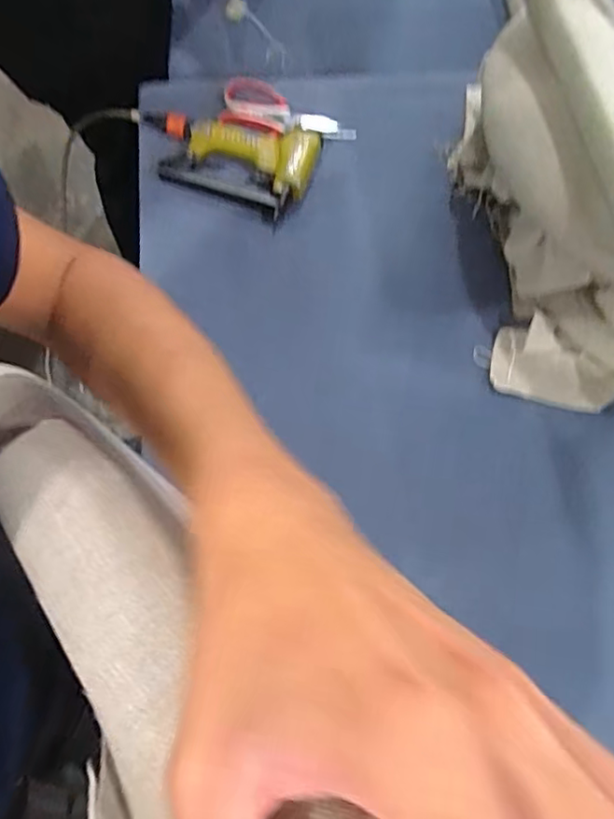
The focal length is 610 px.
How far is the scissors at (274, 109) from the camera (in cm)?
87.1
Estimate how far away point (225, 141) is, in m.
0.81
